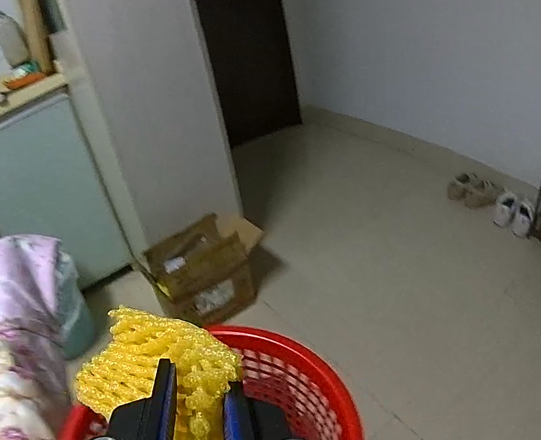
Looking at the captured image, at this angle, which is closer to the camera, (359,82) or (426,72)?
(426,72)

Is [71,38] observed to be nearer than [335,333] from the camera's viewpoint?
Yes

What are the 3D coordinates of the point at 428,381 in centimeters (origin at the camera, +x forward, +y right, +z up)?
(92.7, 42.4, -39.5)

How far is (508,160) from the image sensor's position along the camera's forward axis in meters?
1.530

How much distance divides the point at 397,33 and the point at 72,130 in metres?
1.449

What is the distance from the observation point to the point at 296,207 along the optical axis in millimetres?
1647

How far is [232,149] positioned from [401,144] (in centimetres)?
91.4

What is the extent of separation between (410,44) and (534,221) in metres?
0.919

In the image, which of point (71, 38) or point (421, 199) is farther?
point (421, 199)

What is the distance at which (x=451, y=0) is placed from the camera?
1368 mm

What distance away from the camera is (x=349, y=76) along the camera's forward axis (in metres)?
2.031

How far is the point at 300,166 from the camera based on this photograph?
1947 millimetres

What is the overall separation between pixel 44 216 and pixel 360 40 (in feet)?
5.368

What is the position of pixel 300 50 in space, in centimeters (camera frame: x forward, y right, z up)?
(218.1, 20.4, 97.5)

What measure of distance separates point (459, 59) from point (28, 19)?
1608 millimetres

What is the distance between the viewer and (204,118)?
3.488ft

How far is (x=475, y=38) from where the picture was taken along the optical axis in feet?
4.535

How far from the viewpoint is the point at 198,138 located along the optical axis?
1.076 metres

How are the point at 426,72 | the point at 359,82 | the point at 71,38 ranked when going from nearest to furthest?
the point at 71,38 → the point at 426,72 → the point at 359,82

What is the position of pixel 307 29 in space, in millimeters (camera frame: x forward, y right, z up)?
(2054, 239, 1052)

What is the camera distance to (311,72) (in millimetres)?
2229

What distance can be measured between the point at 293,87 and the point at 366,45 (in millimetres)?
610

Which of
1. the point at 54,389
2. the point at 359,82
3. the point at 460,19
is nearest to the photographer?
the point at 54,389
